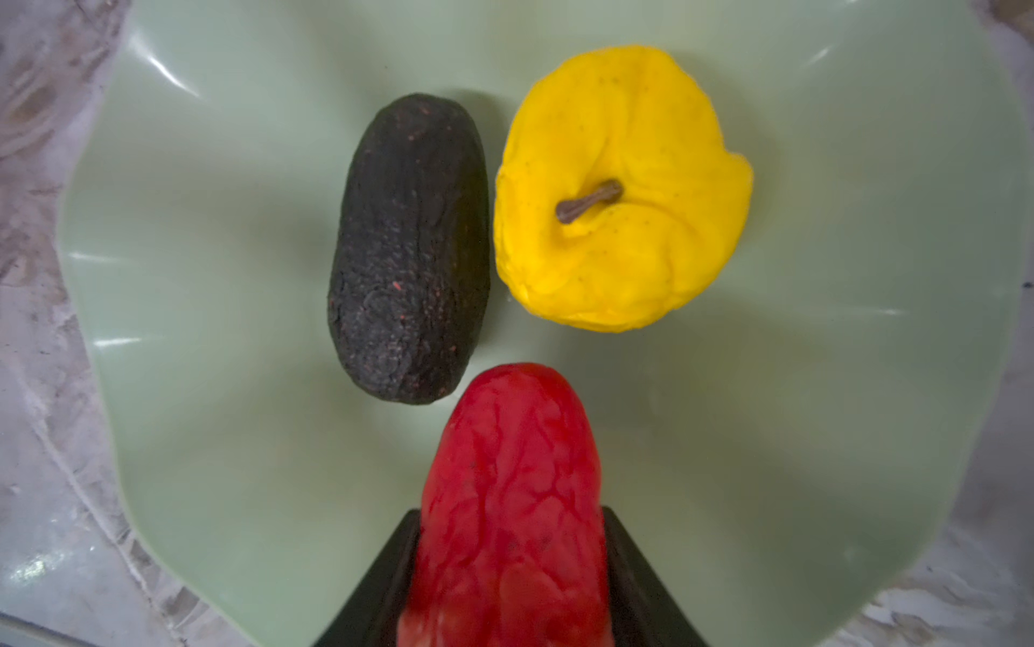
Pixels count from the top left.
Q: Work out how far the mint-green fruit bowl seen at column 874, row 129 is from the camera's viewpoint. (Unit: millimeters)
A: It's roughly 86 mm from the lens.
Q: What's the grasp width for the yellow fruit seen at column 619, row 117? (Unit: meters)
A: Something like 0.06 m.
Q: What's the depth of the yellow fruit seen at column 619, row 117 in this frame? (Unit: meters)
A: That's 0.08 m.
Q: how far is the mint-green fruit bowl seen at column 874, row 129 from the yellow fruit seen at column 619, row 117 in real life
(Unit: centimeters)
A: I get 6 cm.
